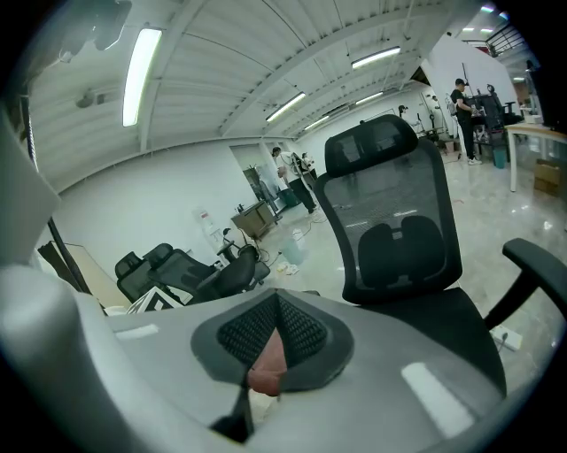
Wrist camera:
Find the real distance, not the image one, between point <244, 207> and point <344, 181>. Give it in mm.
3271 mm.
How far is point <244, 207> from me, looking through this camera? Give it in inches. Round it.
139 in.
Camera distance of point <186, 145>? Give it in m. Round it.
2.52 m.
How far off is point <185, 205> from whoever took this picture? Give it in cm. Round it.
241 cm.
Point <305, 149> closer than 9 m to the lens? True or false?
True.
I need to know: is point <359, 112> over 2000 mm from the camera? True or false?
True.
